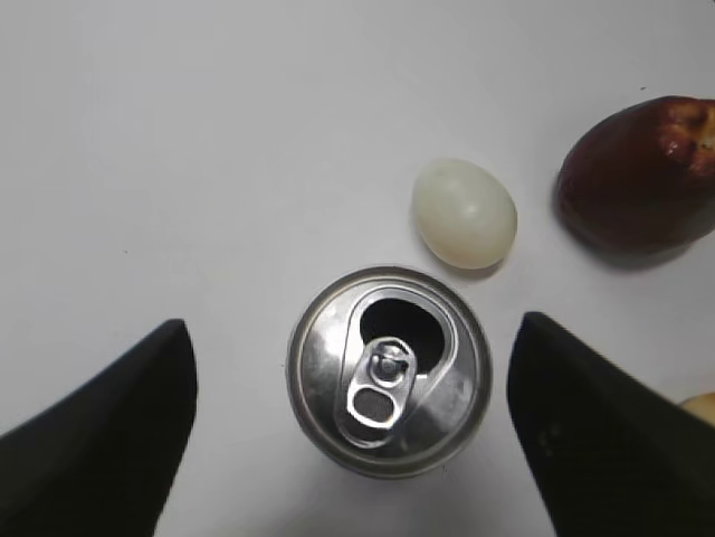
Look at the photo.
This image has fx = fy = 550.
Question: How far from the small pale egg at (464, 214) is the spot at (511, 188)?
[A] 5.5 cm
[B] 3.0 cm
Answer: A

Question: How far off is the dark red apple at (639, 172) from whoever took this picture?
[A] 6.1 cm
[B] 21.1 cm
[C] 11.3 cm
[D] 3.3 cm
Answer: B

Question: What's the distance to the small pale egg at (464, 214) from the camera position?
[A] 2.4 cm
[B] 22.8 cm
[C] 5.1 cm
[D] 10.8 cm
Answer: B

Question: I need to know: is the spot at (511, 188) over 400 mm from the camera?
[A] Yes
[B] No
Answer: B

